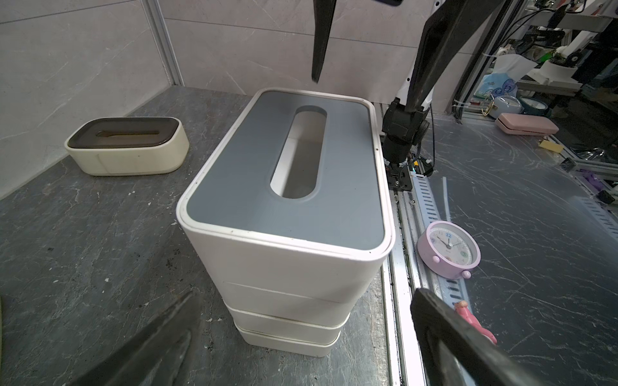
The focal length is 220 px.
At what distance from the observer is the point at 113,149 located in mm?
415

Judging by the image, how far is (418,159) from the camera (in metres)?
0.55

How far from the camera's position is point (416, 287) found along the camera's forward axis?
1.107 ft

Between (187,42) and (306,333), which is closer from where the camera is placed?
(306,333)

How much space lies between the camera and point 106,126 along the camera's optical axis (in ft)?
1.53

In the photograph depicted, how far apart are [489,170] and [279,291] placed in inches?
24.96

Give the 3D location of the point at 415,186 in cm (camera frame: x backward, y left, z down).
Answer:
(-49.1, -24.2, 0.5)

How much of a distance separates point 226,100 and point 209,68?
7.02 inches

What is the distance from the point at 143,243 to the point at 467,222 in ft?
1.95

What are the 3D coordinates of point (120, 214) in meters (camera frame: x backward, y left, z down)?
(-0.397, 0.345, 0.053)

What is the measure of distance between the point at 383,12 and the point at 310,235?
729 mm

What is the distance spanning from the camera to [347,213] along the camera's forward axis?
0.379 feet

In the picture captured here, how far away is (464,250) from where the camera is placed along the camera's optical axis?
14.10 inches

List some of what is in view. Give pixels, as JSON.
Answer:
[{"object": "grey slotted lid", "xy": [291, 187]}]

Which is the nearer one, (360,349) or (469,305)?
(360,349)

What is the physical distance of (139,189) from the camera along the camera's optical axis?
442 mm

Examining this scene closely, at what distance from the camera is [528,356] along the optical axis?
0.28 meters

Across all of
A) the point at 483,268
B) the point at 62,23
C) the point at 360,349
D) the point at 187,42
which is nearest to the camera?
the point at 360,349
